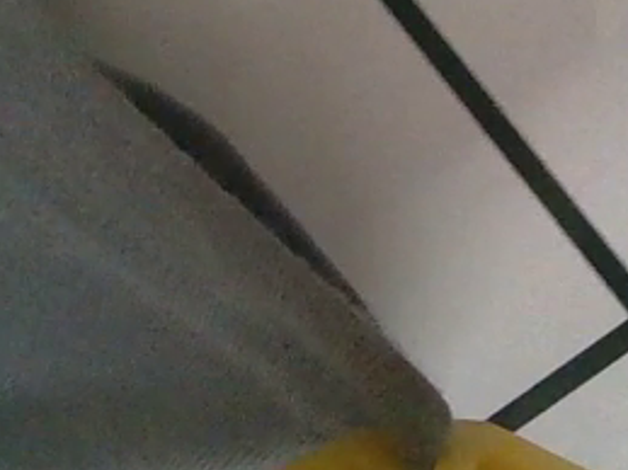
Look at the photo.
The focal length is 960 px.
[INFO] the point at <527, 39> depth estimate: 12.6 cm
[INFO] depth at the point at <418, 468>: 8.3 cm
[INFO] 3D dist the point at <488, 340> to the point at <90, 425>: 5.7 cm
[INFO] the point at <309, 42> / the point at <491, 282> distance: 4.2 cm
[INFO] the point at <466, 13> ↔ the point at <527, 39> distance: 0.9 cm
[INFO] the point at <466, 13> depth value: 12.6 cm
